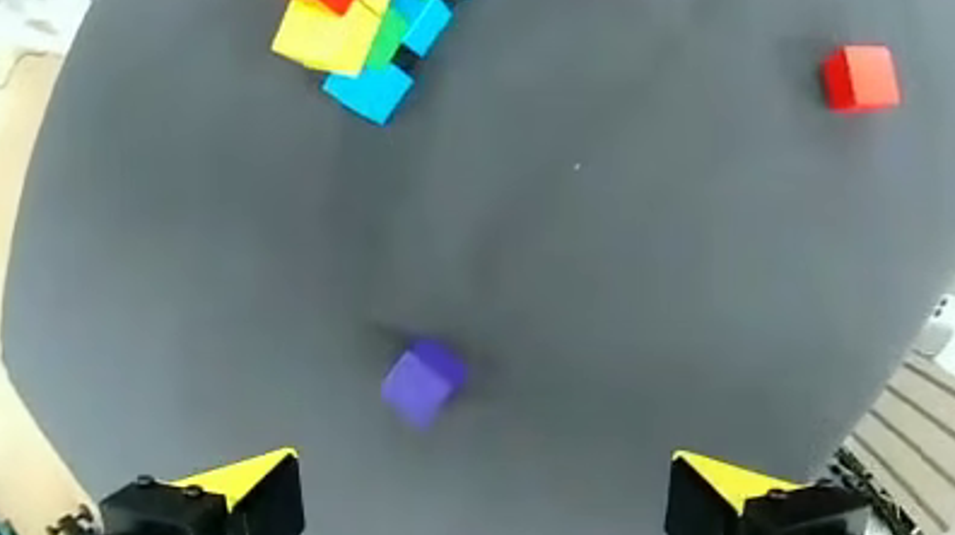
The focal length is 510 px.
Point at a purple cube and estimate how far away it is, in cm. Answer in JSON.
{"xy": [423, 381], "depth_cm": 25.0}
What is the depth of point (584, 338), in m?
0.258
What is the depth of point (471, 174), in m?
0.261
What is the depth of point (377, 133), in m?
0.270
